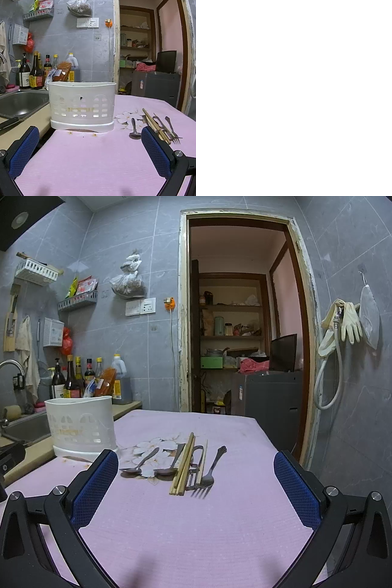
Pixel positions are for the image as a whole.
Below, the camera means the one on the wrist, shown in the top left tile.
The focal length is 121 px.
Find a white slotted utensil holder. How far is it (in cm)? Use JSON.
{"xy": [82, 106], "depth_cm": 30.4}
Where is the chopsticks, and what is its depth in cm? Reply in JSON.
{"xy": [155, 125], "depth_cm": 33.4}
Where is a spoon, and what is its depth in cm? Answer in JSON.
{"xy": [135, 132], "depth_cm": 30.0}
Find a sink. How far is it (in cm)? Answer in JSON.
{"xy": [17, 102], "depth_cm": 69.4}
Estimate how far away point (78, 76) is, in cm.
86.7
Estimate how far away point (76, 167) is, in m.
0.192
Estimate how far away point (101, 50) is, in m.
0.866
